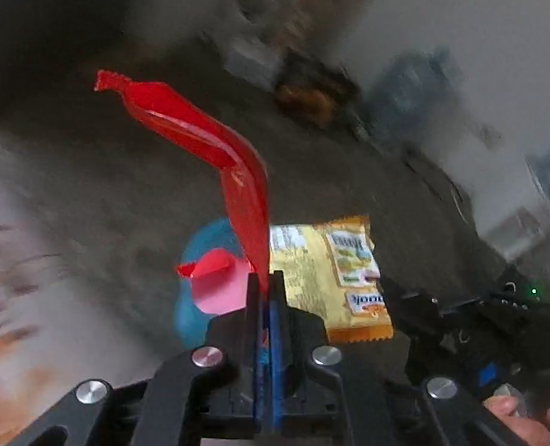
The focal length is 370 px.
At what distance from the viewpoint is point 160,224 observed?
78.2 centimetres

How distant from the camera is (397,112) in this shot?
1.275 m

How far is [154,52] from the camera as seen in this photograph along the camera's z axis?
1.078 m

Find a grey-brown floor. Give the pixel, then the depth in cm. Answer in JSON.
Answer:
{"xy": [92, 166], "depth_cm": 76.8}

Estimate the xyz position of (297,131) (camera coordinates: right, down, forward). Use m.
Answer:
(0.078, -0.303, 1.197)

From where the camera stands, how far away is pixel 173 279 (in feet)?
2.409

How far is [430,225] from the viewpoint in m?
1.300

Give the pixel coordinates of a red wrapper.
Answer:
(199, 136)

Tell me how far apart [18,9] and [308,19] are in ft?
3.209

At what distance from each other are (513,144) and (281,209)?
3.870ft

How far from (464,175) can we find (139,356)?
1.707 meters

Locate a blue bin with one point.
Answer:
(199,273)

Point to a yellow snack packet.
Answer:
(327, 273)

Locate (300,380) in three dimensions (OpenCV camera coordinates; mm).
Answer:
(6, 37, 81)

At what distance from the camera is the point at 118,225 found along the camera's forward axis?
732 mm

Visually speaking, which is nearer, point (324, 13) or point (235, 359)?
point (235, 359)

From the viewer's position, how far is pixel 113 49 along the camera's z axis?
3.263 feet

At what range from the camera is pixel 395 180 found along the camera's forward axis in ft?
4.383

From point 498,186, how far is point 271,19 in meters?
1.252

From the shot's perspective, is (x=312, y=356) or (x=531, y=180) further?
(x=531, y=180)

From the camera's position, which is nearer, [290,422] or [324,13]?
[290,422]
